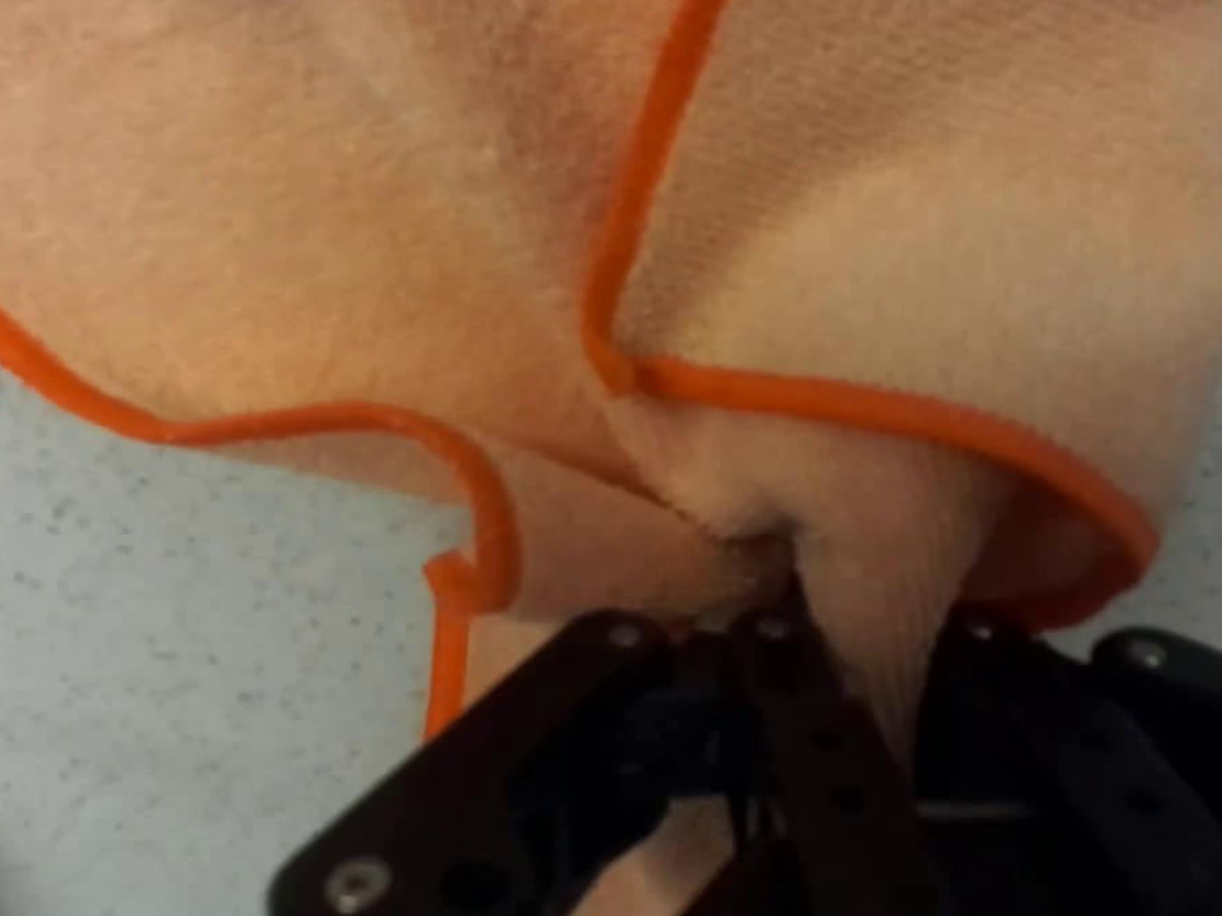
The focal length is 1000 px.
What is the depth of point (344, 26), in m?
0.127
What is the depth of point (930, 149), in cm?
13.1
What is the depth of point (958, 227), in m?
0.132
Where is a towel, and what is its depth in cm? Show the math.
Pixel: (319, 270)
Opposite edges: (2, 363), (1218, 363)
Size in pixels = 1218 - 2 = 1216 px
Real size: about 17.9 cm
Depth = focal length * real size / size in pixels = 1000 * 17.9 / 1216 = 14.7 cm
